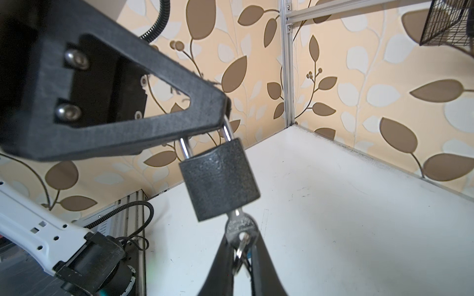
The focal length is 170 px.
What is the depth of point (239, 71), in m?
0.658
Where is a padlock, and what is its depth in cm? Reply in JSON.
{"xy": [218, 176], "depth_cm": 7.3}
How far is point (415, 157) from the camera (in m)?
0.472
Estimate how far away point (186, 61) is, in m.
0.551
